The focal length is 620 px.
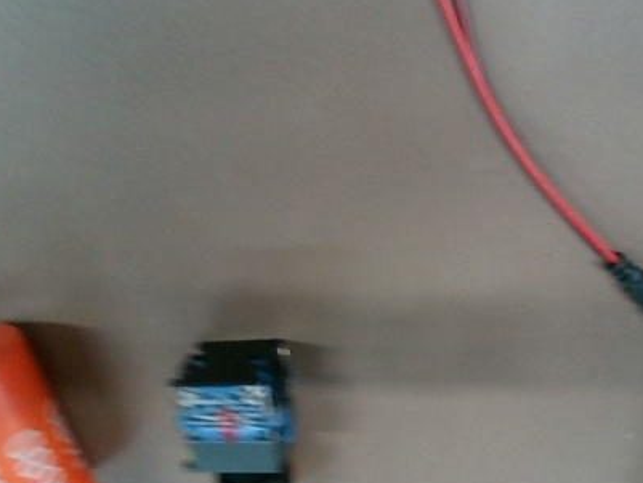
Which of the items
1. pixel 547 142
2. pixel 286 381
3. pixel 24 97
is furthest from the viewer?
pixel 286 381

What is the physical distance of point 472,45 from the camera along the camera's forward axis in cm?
17.6

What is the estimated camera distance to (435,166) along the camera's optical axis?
0.631ft

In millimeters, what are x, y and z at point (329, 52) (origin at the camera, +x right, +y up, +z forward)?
(3, 54, 183)

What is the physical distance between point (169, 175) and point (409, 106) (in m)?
0.081

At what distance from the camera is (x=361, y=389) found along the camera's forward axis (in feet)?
0.762

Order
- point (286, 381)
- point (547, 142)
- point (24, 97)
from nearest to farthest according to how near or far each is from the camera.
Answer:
point (547, 142) < point (24, 97) < point (286, 381)

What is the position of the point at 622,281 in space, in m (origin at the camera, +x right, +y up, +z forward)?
(0.098, -0.013, 0.193)

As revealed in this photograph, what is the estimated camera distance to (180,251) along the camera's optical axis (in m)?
0.220

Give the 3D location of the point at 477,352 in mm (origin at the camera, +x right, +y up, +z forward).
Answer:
(56, -40, 218)

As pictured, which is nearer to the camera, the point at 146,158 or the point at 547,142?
the point at 547,142

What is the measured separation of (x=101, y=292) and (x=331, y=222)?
0.091 metres

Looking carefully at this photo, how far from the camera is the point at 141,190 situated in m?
0.212

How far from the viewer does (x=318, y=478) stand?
0.255m

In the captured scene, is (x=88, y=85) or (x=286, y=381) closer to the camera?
(x=88, y=85)

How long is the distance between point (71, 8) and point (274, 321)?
11.7cm

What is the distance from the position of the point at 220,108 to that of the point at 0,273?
10.9 cm

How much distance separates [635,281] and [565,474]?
9.0 centimetres

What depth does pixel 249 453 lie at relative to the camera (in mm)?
216

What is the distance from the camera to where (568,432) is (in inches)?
8.89

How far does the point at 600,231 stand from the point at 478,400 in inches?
3.05

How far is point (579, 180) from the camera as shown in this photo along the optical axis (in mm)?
186
